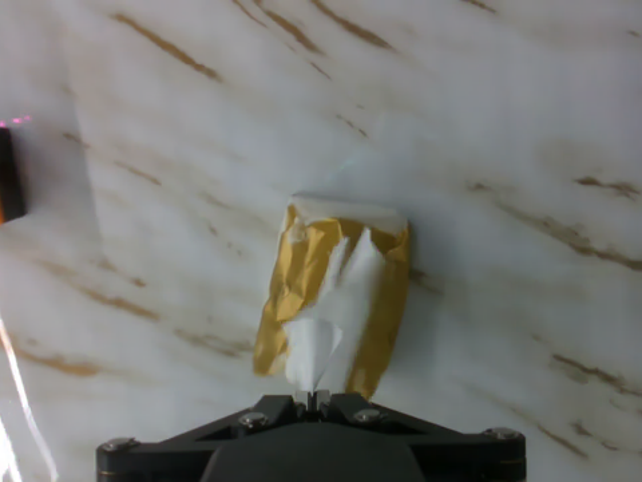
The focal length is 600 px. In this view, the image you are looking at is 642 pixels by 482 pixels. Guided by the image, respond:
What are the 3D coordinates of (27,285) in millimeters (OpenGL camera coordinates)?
(-238, -36, -493)

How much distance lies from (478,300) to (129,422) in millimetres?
306

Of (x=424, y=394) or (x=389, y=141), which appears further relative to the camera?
(x=424, y=394)

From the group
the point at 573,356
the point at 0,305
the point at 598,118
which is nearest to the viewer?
the point at 598,118

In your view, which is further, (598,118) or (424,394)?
(424,394)

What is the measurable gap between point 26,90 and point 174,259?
16.6 cm

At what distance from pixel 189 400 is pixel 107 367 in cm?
7.3

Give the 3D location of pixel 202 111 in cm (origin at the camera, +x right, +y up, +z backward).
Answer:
(-8.7, 9.5, -44.4)

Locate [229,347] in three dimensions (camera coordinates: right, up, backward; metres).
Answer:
(-0.074, -0.086, -0.487)

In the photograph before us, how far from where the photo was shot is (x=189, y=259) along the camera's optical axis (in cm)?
47.3

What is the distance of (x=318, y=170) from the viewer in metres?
0.445

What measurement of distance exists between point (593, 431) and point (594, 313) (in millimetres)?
97

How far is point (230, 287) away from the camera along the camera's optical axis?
0.474 meters

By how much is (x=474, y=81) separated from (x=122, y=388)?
1.211 ft

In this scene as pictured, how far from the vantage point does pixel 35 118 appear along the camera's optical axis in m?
0.459

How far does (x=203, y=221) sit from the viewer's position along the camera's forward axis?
464 mm

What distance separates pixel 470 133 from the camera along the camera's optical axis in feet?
1.403

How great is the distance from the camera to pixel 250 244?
18.28 inches

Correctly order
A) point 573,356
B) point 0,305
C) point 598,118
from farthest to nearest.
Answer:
1. point 0,305
2. point 573,356
3. point 598,118

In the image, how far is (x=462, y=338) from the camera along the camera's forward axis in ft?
1.525

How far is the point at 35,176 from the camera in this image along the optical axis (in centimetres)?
46.9

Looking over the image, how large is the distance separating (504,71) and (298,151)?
6.07 inches

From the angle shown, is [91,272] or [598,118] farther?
[91,272]
